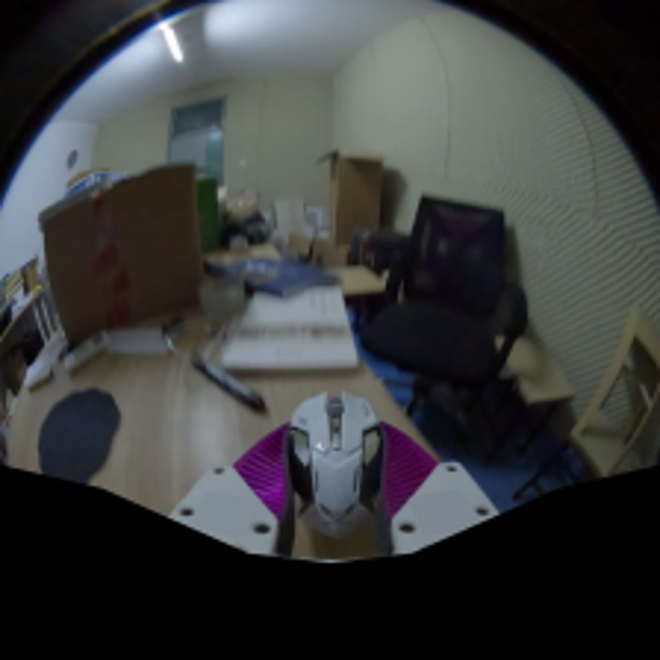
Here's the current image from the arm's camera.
**Tell me the depth offset from pixel (381, 408) to pixel (251, 190). (Unit: inches)**
Roughly 113.7 inches

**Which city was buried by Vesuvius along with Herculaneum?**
Pompeii was buried along with Herculaneum in AD 79.

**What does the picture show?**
A gripper holds a white computer mouse over a cluttered wooden desk in an office-like room.

**Let me know the depth of the point at pixel (207, 408). (Unit: inches)**
Roughly 10.4 inches

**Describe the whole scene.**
A gripper with purple fingers holds a white computer mouse above a light wooden desk. On the desk are a cardboard box, a dark rounded mat, a dark pen-like object and a white box or book. A black office chair and a pale wooden chair stand to the right, in a room with pale walls.

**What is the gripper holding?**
A white computer mouse.

